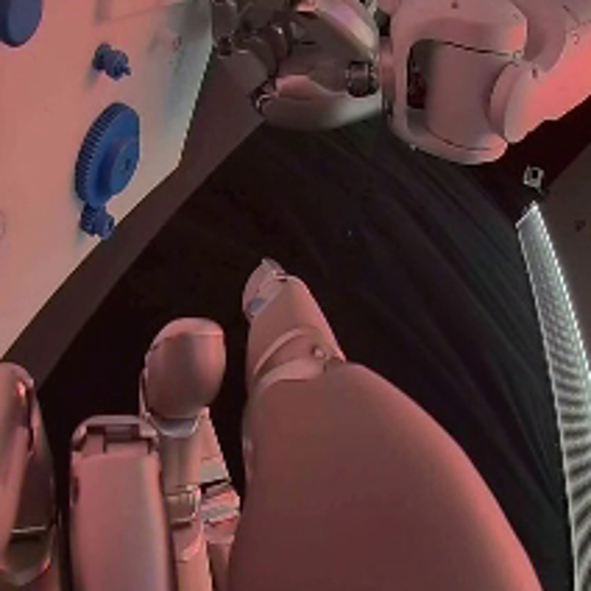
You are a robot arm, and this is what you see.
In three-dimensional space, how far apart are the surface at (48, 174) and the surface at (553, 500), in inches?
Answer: Taking depth into account, the surface at (48, 174) and the surface at (553, 500) are 75.5 in apart.
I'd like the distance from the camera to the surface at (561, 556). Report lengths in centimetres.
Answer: The surface at (561, 556) sits 121.6 cm from the camera.
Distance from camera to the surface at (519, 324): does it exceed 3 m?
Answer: nope
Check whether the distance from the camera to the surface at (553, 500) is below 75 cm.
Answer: nope
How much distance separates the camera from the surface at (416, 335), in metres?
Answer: From where the picture was taken, the surface at (416, 335) is about 1.238 m away.
